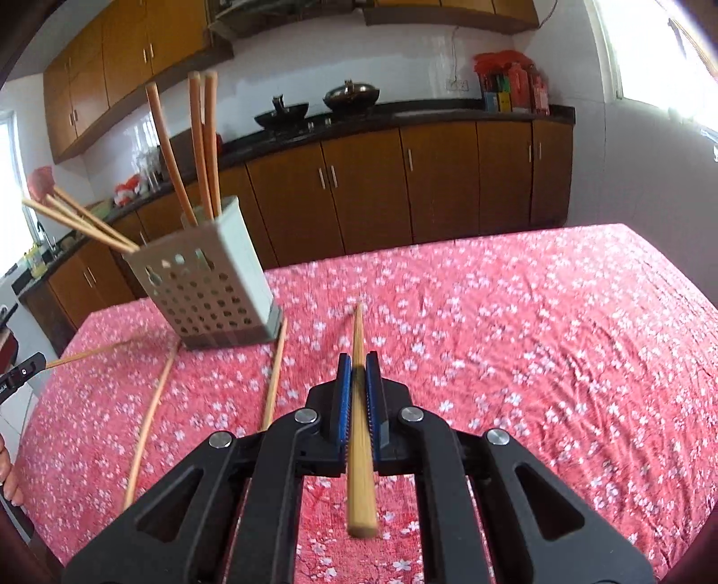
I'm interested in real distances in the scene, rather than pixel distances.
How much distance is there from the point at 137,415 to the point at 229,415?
0.133 meters

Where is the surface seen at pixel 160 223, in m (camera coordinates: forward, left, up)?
(1.252, 1.125, 0.388)

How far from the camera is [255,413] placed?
0.695 ft

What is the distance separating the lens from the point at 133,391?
24.2cm

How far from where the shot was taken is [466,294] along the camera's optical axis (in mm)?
293

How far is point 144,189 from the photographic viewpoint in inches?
59.12

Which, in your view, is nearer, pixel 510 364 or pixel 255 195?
pixel 510 364

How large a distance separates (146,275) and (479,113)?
1.516m

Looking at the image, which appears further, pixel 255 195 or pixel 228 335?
pixel 255 195

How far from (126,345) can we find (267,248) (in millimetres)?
1181

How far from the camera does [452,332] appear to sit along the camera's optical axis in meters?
0.253

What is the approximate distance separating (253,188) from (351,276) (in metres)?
1.134

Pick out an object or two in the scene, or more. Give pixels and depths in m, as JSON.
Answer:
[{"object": "perforated holder", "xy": [207, 292], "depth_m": 0.240}]

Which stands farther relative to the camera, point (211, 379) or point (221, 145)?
point (221, 145)

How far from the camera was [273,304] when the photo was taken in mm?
299

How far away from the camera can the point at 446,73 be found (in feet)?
4.531

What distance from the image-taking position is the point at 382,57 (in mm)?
1314

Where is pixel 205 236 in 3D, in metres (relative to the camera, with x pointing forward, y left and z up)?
(0.201, 0.126, 0.046)
